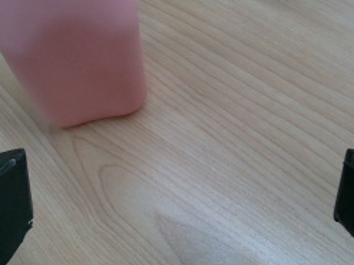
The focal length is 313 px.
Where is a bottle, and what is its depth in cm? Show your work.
Location: (68, 42)
Edges: (0, 50), (140, 35)
Span in the image = sqrt((140 - 0)**2 + (50 - 35)**2) = 141 px
Physical span ~ 6.3 cm
Distance from the camera = focal length * physical span / span in the image = 313 * 6.3 / 141 = 14.0 cm
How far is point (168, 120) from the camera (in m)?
0.189
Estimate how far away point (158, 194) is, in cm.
16.4
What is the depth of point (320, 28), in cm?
22.2
